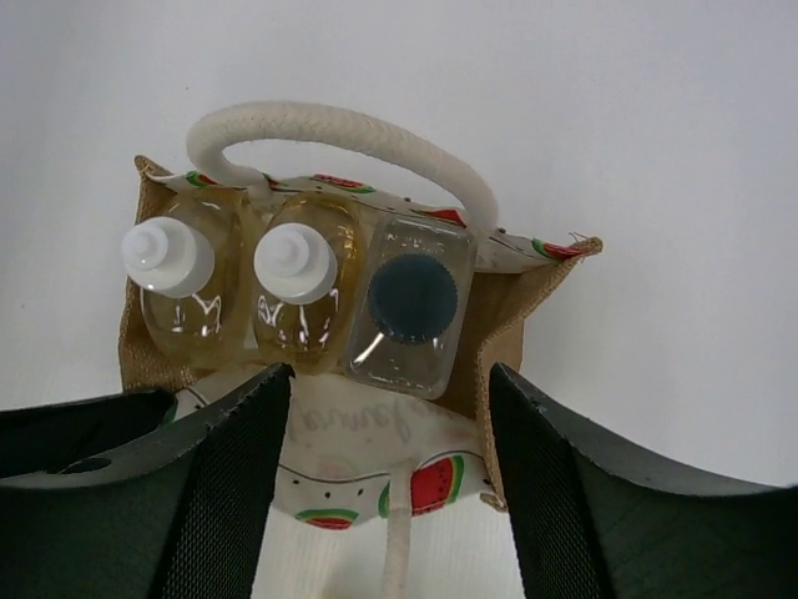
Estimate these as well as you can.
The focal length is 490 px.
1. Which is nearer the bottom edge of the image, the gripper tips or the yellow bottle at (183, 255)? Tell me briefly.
The gripper tips are closer to the bottom edge than the yellow bottle at (183, 255).
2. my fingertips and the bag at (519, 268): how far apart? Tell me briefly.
My estimate: 5.6 in.
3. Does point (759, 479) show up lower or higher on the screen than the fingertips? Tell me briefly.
Point (759, 479) is lower in the image.
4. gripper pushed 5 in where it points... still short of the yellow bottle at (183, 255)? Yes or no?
No
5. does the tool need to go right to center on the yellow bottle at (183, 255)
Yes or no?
No
